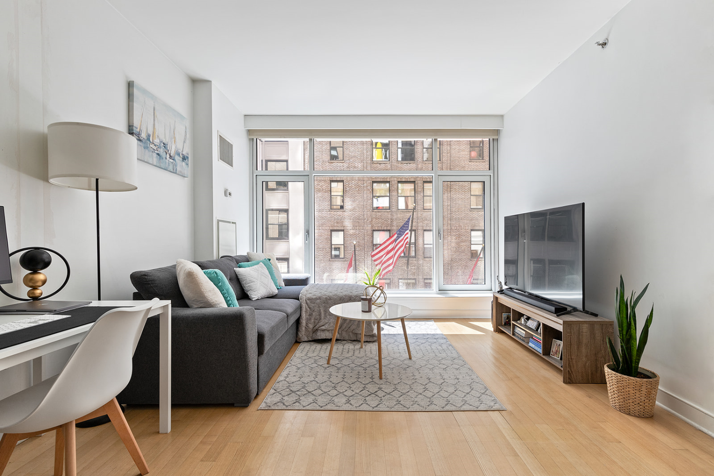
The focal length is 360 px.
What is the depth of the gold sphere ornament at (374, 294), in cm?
322.3
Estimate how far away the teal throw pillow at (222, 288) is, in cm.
282.2
